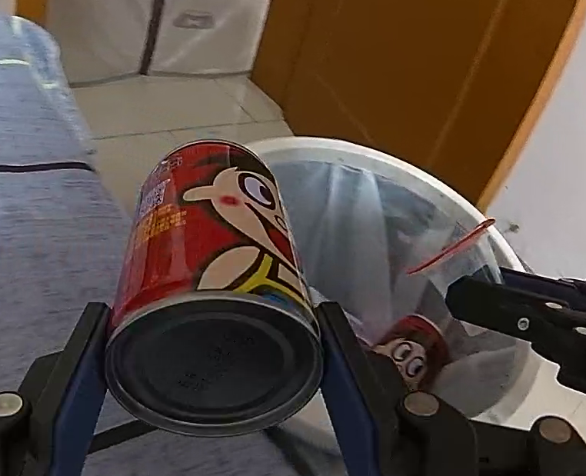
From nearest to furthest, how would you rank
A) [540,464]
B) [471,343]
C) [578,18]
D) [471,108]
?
[540,464]
[471,343]
[578,18]
[471,108]

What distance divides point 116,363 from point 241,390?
3.0 centimetres

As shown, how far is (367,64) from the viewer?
3.418ft

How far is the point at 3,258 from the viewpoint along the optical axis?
0.19 m

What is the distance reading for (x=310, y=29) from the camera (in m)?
1.27

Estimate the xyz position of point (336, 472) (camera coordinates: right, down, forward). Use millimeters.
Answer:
(24, 109, 202)

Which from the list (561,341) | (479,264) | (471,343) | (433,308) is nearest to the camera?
(561,341)

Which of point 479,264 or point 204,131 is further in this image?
point 204,131

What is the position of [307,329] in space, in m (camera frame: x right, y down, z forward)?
(0.004, 0.020, 0.101)

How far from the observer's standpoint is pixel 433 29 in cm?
83.1

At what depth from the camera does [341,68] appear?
3.751 feet

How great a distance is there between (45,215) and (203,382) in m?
0.16

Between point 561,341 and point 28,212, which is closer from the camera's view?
point 561,341

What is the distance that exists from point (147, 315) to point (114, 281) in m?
0.13

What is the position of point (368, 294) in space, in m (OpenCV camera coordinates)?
(0.067, 0.050, 0.411)

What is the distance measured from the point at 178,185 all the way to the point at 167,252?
0.096 feet

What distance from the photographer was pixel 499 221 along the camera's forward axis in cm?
117.2

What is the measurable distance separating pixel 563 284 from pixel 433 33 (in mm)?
771

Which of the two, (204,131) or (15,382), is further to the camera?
(204,131)

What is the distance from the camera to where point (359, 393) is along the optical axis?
88 mm

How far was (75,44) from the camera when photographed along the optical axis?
1171mm

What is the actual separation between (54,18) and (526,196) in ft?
4.38

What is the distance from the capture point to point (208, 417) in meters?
0.11
